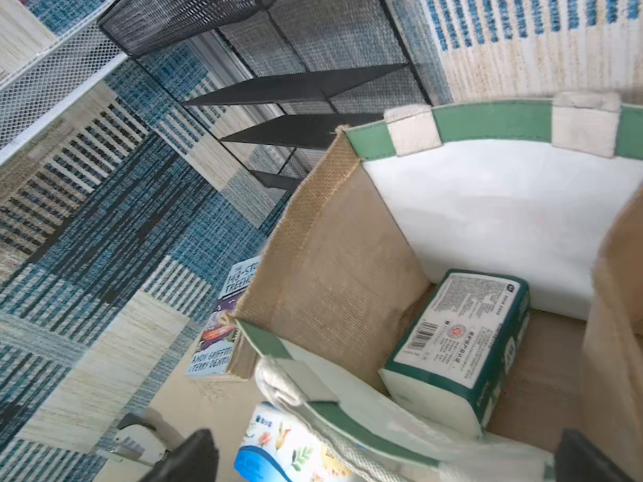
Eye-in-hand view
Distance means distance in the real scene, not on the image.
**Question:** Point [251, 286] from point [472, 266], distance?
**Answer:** 224 mm

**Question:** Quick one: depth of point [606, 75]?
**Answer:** 293 mm

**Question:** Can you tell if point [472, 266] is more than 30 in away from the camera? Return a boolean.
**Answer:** false

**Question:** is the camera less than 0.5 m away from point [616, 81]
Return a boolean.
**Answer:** true

